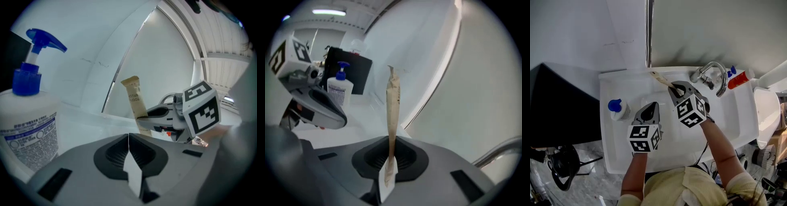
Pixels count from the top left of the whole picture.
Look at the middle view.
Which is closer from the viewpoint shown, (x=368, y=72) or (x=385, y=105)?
(x=385, y=105)

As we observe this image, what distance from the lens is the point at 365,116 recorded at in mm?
256

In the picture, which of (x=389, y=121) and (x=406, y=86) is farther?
(x=406, y=86)

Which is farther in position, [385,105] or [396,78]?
[385,105]

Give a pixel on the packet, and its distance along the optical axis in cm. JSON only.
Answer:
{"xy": [392, 100], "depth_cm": 9.7}

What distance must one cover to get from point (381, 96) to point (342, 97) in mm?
209

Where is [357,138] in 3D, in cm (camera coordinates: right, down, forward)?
(-11.5, 10.8, 16.4)

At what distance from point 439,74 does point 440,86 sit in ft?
0.208

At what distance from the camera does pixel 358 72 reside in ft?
1.603

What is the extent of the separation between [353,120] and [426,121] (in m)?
0.353

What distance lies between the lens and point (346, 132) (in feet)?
0.529

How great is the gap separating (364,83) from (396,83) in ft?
1.981

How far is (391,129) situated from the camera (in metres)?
0.090

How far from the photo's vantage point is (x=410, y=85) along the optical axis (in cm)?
20.9

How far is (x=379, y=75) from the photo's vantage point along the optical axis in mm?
379

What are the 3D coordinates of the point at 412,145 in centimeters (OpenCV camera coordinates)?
(2.5, 5.2, 6.8)

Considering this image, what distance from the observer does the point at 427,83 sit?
0.242 metres

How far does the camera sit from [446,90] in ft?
0.771
